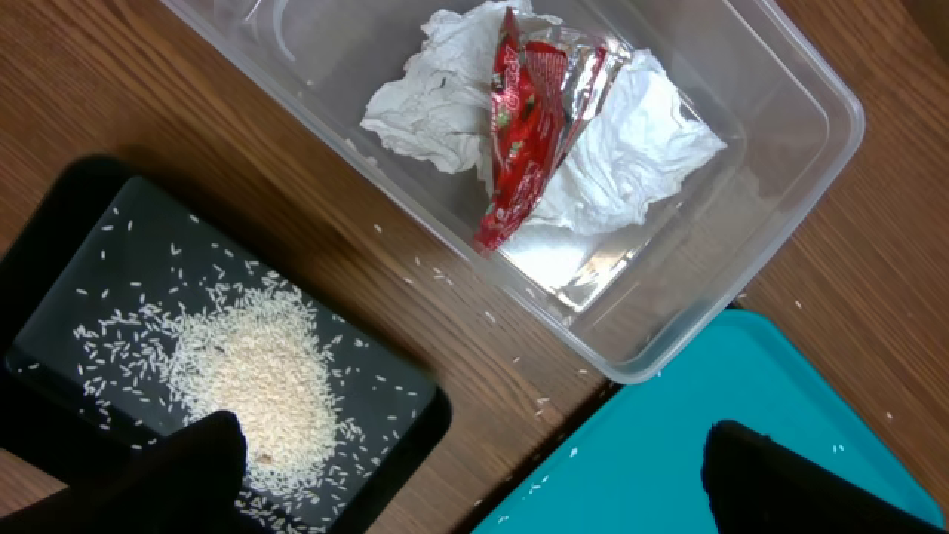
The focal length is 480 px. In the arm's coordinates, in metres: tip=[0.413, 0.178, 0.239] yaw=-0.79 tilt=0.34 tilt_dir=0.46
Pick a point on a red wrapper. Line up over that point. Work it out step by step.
Red wrapper: pixel (558, 66)
Spot straight below the gripper: (436, 269)
Error right in the picture ~ 0.059 m
Error up in the picture ~ 0.115 m
Picture right, in the arm's axes = (cos(yaw), sin(yaw)) = (cos(-0.79), sin(-0.79)) = (0.704, -0.710)
Picture up, in the arm's axes = (-sin(yaw), cos(yaw)) = (0.710, 0.704)
Move = error right * picture right + error up * picture up = 0.059 * (0.704, -0.710) + 0.115 * (0.710, 0.704) = (0.123, 0.039) m
New position = tip + move = (0.413, 0.178) + (0.123, 0.039) = (0.536, 0.217) m
Distance to move = sqrt(0.123**2 + 0.039**2) = 0.129 m
Lined up before the move (within 0.02 m)? 0.129 >= 0.02, so no
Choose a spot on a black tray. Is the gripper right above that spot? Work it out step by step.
Black tray: pixel (100, 198)
Spot straight below the gripper: (436, 269)
Error right in the picture ~ -0.213 m
Error up in the picture ~ 0.046 m
Picture right, in the arm's axes = (cos(yaw), sin(yaw)) = (cos(-0.79), sin(-0.79)) = (0.704, -0.710)
Picture up, in the arm's axes = (-sin(yaw), cos(yaw)) = (0.710, 0.704)
Move = error right * picture right + error up * picture up = -0.213 * (0.704, -0.710) + 0.046 * (0.710, 0.704) = (-0.117, 0.184) m
New position = tip + move = (0.413, 0.178) + (-0.117, 0.184) = (0.296, 0.362) m
Distance to move = sqrt((-0.117)**2 + 0.184**2) = 0.218 m
Lined up (within 0.02 m)? 0.218 >= 0.02, so no
